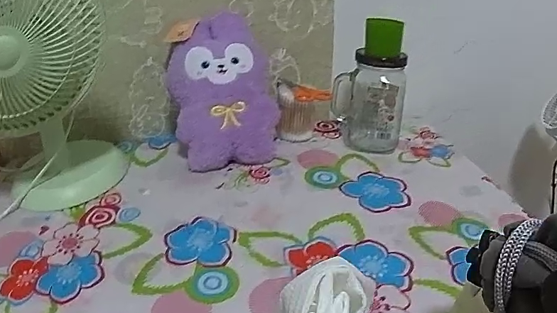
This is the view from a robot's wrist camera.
Input: Should a planner that only sees the right half of the picture be able to grasp the green desk fan?
Output: no
Input: Which direction, left or right, in the image should the green desk fan be carried to place it onto the purple plush?
Output: right
